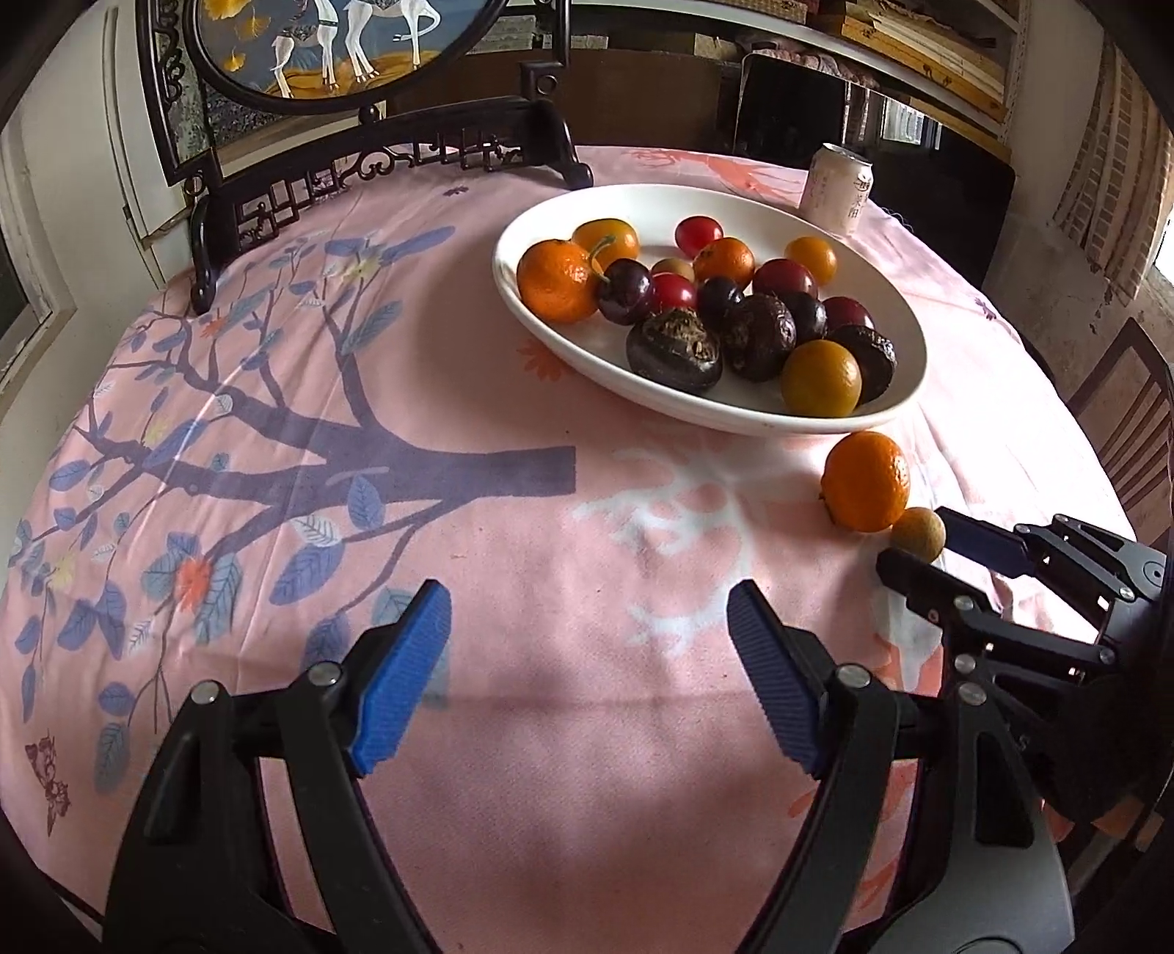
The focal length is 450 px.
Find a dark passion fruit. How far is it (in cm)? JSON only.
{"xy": [670, 346], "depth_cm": 17.8}
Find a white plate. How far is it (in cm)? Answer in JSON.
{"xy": [605, 200], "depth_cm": 28.6}
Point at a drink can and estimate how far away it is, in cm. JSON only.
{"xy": [837, 187], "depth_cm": 31.7}
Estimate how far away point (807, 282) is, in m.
0.213
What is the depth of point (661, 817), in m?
0.104
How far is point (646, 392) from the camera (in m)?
0.160
